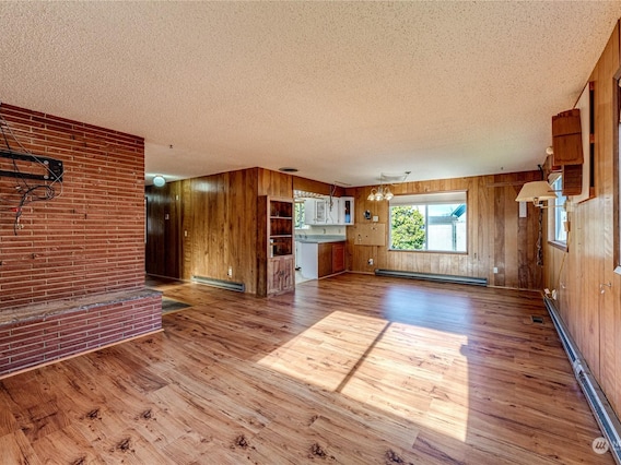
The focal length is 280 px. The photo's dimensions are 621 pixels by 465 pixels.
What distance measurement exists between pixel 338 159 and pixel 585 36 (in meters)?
3.35

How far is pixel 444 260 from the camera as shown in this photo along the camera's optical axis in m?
6.35

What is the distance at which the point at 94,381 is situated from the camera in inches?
94.5

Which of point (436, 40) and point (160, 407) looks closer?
point (436, 40)

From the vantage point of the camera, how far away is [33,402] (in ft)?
7.02

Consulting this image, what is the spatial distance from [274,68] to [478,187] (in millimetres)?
5453

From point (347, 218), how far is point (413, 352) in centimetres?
514

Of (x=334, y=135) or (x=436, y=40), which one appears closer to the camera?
(x=436, y=40)

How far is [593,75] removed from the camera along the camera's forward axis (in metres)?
1.96

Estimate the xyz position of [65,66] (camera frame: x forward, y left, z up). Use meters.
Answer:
(2.10, 1.73, 1.18)

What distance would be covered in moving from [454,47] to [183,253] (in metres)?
6.61

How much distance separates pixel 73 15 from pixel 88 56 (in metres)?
0.43

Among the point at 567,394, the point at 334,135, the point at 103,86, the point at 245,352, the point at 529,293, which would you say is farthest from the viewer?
the point at 529,293

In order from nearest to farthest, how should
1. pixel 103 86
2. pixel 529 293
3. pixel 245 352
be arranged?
pixel 103 86 → pixel 245 352 → pixel 529 293

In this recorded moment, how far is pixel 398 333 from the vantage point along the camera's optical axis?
3292mm

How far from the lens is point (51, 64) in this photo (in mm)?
2084

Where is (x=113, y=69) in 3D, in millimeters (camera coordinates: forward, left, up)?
(2113, 1416, 1180)

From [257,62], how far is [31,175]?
263cm

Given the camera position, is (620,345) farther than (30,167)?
No

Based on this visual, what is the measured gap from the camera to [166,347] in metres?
3.05

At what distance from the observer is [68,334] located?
9.42 ft

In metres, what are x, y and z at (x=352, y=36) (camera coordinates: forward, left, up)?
(1.68, -0.26, 1.17)

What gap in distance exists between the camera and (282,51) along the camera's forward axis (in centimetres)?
185
